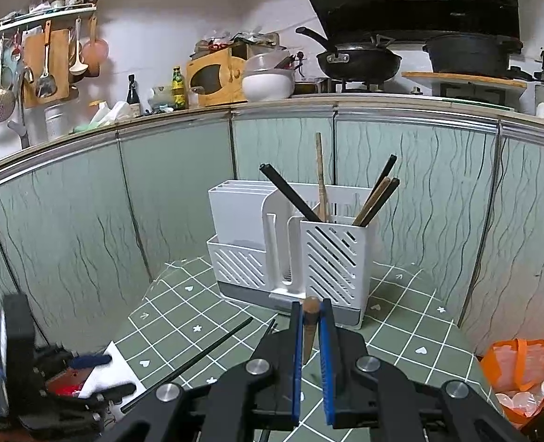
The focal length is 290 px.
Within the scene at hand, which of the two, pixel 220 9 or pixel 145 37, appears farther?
pixel 220 9

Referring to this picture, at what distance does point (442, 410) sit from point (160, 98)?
1.55 metres

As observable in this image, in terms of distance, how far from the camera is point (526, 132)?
411 mm

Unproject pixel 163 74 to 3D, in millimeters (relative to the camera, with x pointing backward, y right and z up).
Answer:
(-1308, -593, 774)

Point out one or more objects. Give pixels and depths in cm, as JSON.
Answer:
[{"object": "wooden chopstick", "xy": [310, 324], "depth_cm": 11.4}, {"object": "white utensil holder", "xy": [291, 242], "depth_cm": 36.4}]

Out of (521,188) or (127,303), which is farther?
(127,303)

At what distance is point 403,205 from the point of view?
70.3 cm

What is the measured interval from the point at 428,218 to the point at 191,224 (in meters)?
0.79

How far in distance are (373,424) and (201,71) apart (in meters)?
1.56

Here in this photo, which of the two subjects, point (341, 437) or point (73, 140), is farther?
point (73, 140)

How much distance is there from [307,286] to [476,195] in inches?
19.15

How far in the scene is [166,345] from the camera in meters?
0.37

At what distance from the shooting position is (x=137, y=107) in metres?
1.23

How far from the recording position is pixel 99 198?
0.75 meters

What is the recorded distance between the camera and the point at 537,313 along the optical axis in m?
0.47

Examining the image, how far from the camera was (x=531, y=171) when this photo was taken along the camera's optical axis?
426 millimetres

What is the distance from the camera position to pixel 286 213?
1.311 ft

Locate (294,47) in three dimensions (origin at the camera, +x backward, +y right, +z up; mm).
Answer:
(-1384, 93, 966)
